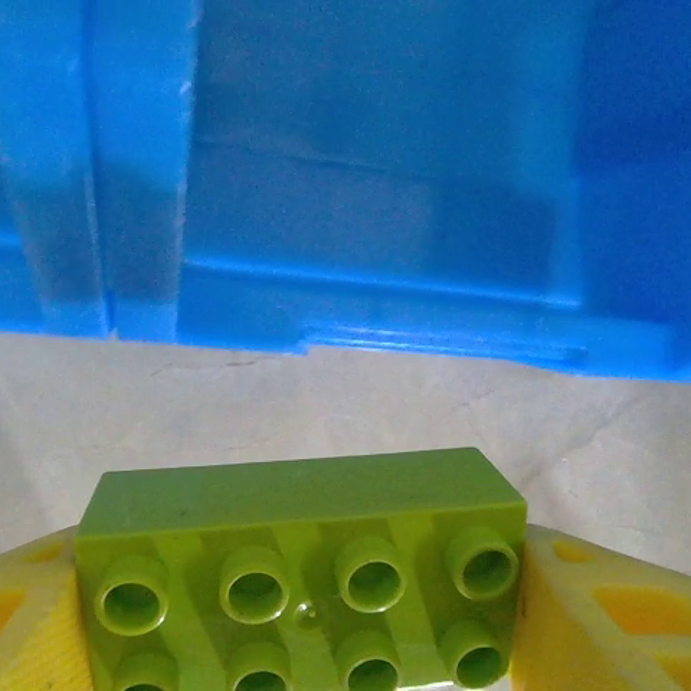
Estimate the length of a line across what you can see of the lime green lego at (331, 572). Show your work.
Real span ≈ 6.0 cm
Endpoints: (80, 580), (519, 567)
Apparent span = √((519 - 80)² + (580 - 567)²) = 439 px
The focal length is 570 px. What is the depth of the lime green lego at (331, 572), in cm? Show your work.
Distance from the camera = focal length × real span / apparent span = 570 × 6.0 / 439 = 7.8 cm
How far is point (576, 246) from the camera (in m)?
0.180
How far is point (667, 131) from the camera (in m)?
0.152
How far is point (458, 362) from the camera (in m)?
0.195
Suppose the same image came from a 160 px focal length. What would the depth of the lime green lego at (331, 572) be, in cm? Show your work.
Distance from the camera = focal length × real span / apparent span = 160 × 6.0 / 439 = 2.2 cm
